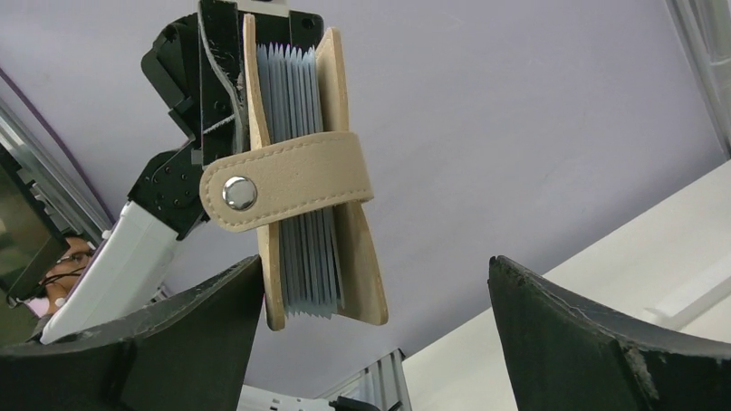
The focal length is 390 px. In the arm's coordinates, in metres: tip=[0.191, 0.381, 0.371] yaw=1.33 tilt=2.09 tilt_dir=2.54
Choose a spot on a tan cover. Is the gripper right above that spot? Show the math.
Tan cover: pixel (308, 174)
Where the gripper would land: (375, 262)
Offset right in the image ≈ 0.004 m
Offset up in the image ≈ -0.029 m, ignoring height (the point only appears above the landing spot because of the viewpoint)
Image right, in the arm's axes = (cos(yaw), sin(yaw)) = (cos(1.33), sin(1.33)) = (0.238, 0.971)
Image up, in the arm's axes = (-sin(yaw), cos(yaw)) = (-0.971, 0.238)
Move = offset right × image right + offset up × image up = 0.004 × (0.238, 0.971) + (-0.029) × (-0.971, 0.238) = (0.029, -0.003) m
Goal = tip + move = (0.191, 0.381) + (0.029, -0.003) = (0.220, 0.378) m
Length of the move = √(0.029² + (-0.003)²) = 0.029 m
Lined up (within 0.02 m)? 0.029 ≥ 0.02, so no
